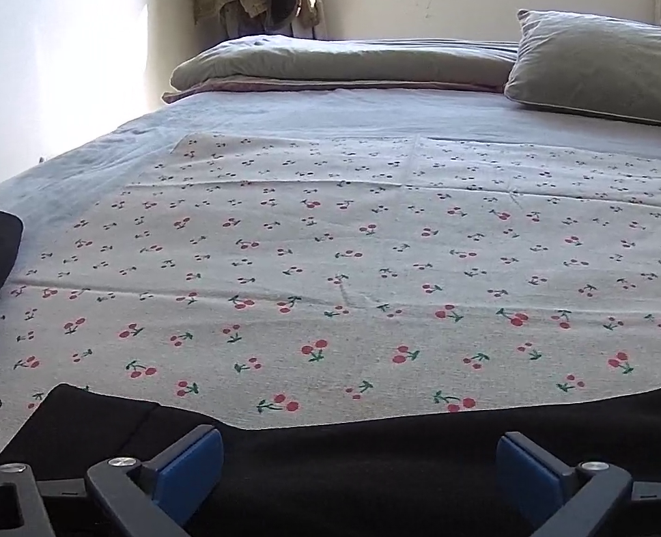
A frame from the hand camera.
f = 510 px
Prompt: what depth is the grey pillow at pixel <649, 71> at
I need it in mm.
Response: 748 mm

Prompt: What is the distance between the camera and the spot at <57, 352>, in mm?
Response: 265 mm

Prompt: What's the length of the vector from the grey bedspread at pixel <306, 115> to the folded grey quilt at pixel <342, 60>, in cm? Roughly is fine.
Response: 34 cm

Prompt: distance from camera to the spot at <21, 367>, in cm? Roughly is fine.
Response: 25 cm

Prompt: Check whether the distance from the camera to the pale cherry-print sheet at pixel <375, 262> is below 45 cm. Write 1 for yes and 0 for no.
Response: 1

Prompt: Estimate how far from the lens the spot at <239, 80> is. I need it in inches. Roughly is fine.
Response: 44 in

